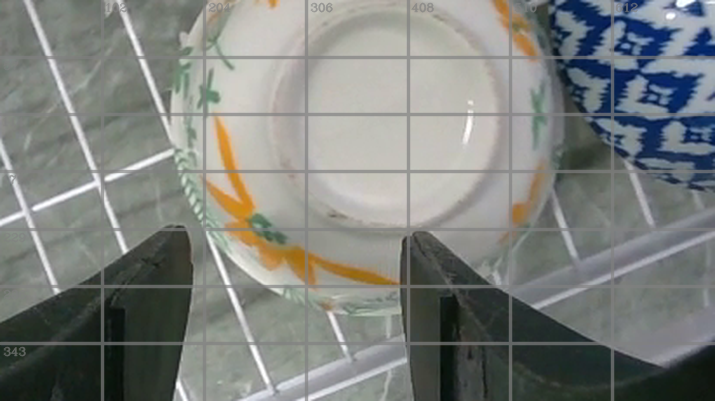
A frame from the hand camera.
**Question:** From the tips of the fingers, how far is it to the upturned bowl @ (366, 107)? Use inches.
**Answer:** 1.4

